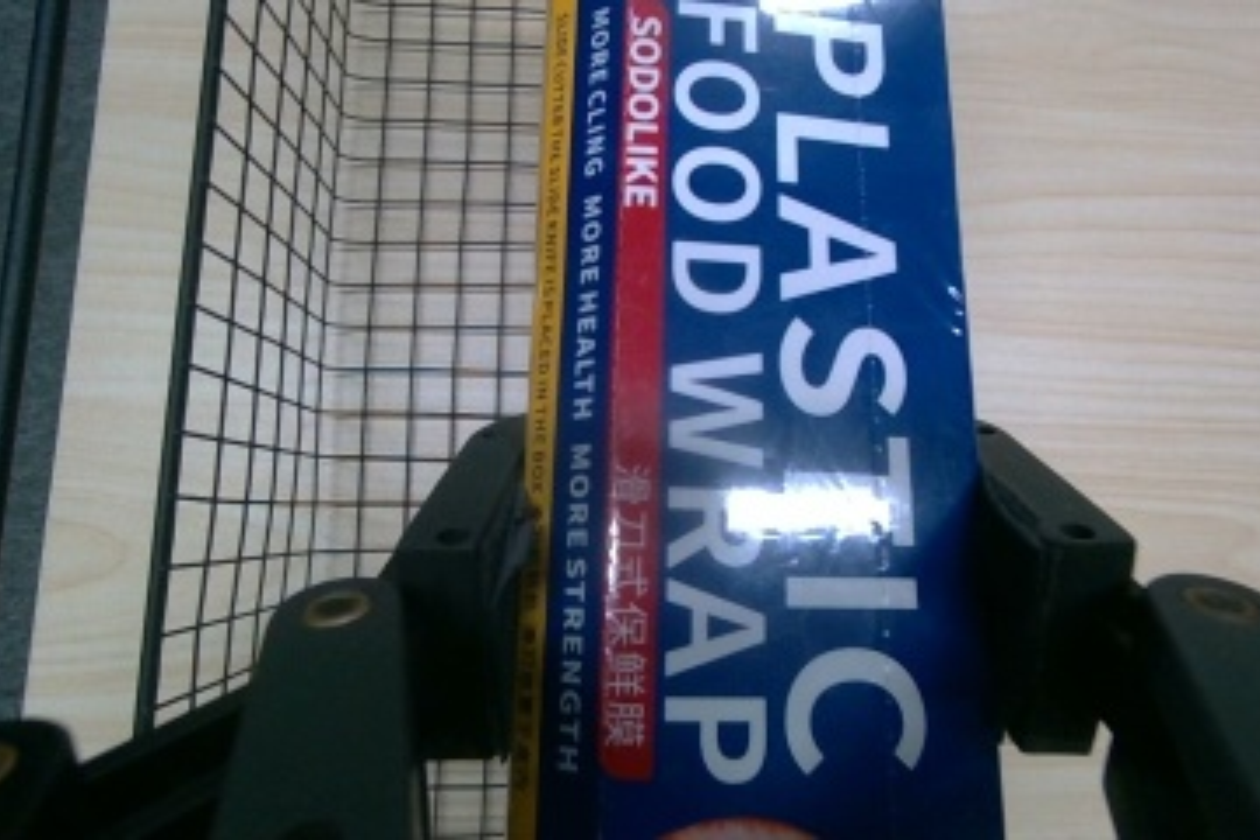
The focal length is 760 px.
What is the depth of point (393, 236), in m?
0.231
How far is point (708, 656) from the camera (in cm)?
7.7
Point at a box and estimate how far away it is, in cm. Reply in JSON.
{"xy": [754, 691], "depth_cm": 7.7}
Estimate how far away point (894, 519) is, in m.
0.083
